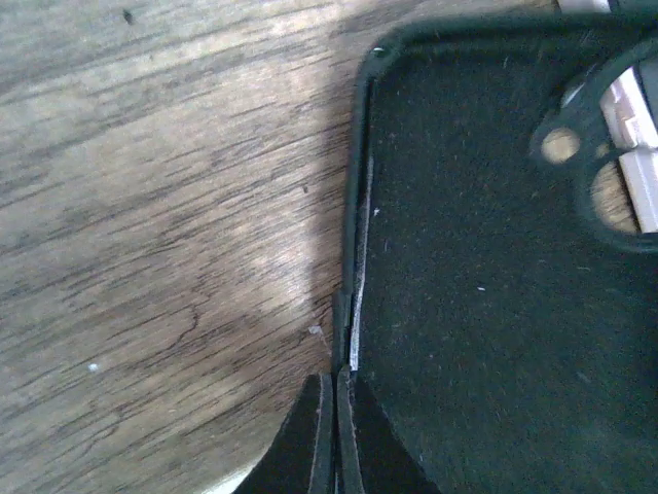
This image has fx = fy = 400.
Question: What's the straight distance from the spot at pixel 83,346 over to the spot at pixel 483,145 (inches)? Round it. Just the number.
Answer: 4

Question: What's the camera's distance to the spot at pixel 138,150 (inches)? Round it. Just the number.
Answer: 3

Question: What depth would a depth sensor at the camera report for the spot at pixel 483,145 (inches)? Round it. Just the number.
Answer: 4

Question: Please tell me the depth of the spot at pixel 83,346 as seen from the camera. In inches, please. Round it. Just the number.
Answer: 3

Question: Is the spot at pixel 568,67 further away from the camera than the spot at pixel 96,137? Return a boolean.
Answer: true

